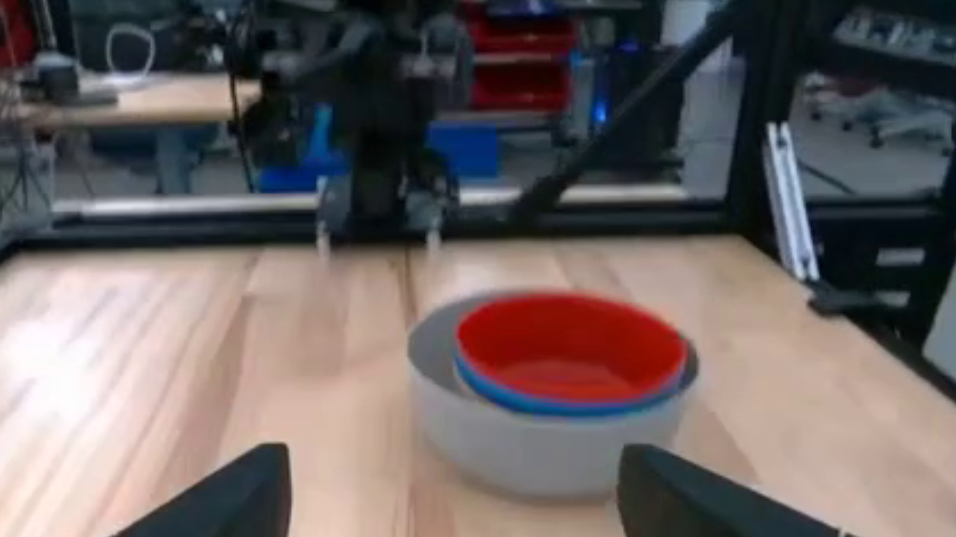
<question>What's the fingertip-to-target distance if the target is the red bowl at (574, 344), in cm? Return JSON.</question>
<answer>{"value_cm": 34.4}</answer>
